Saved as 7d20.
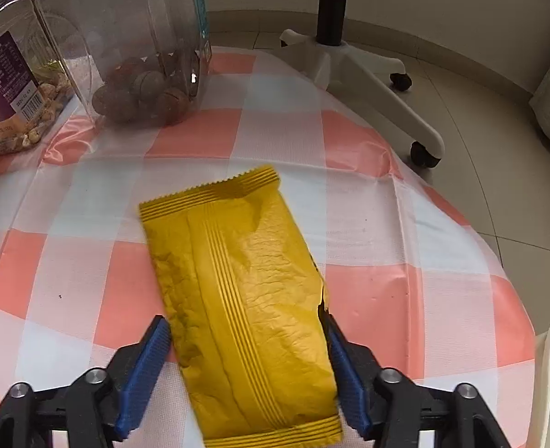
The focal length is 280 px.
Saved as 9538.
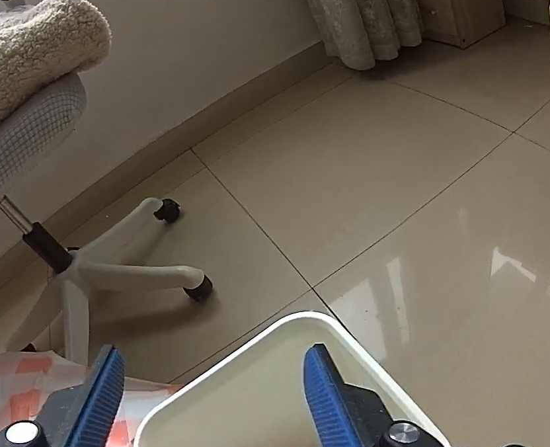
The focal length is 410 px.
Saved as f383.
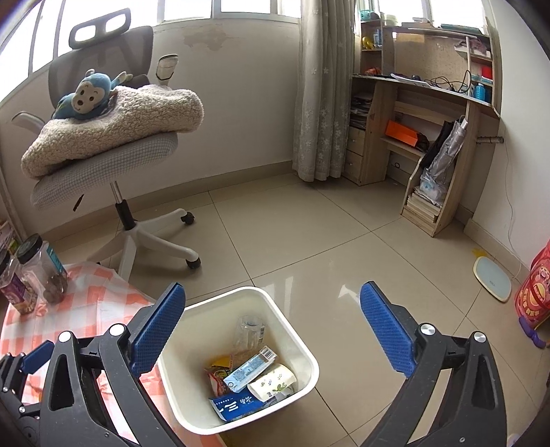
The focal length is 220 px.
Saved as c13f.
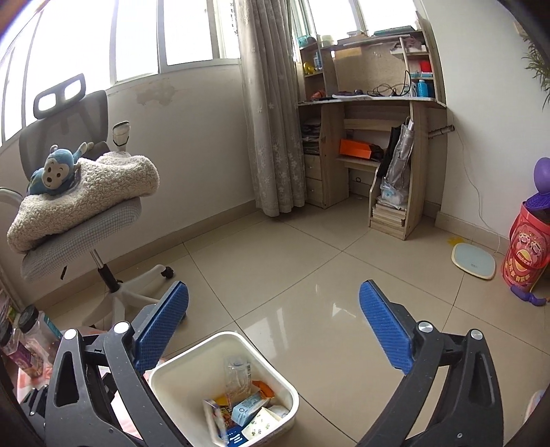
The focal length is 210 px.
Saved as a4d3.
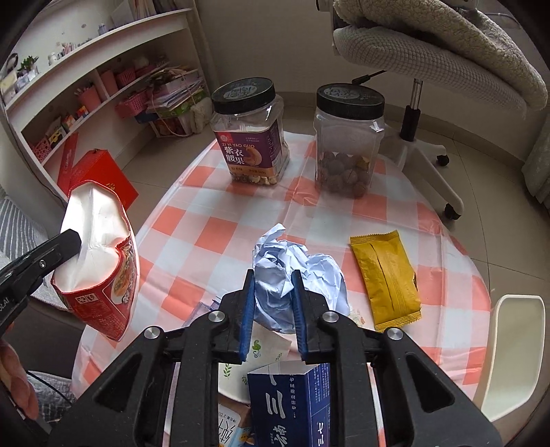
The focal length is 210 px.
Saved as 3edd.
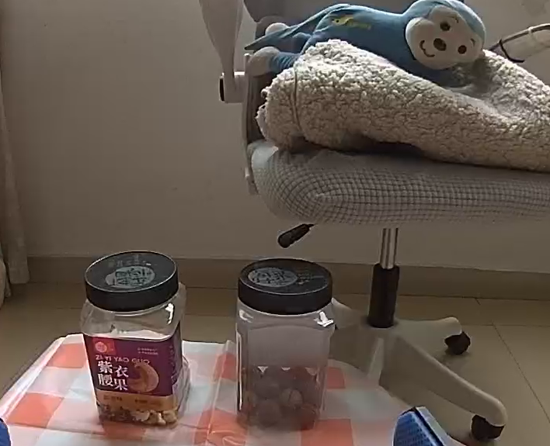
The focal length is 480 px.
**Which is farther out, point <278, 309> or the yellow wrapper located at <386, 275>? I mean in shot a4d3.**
From the camera's viewpoint, the farther of point <278, 309> and the yellow wrapper located at <386, 275> is the yellow wrapper located at <386, 275>.

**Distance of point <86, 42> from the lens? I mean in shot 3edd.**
Seen from the camera, point <86, 42> lies at a depth of 120.7 cm.

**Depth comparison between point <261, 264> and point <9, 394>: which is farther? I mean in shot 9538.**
Between point <261, 264> and point <9, 394>, the more distant from the lens is point <261, 264>.

